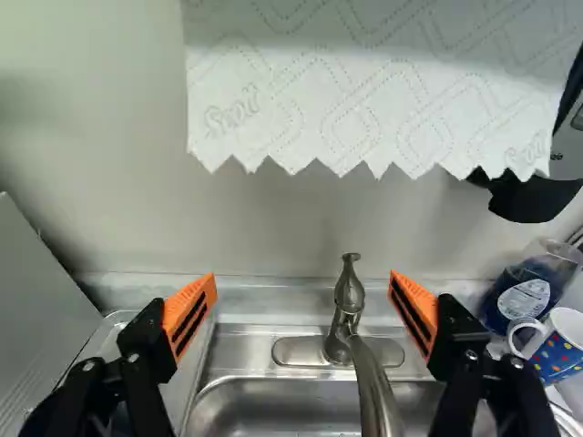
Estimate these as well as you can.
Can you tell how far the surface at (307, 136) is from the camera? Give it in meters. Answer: 0.108 meters.
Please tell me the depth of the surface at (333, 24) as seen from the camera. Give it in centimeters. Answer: 9.9 centimeters.
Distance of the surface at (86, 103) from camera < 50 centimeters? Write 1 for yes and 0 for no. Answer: 1
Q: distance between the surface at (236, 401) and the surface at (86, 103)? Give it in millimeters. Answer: 537 millimeters.
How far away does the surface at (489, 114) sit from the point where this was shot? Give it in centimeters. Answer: 11.1 centimeters.
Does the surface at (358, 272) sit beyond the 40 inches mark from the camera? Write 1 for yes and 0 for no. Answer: 0
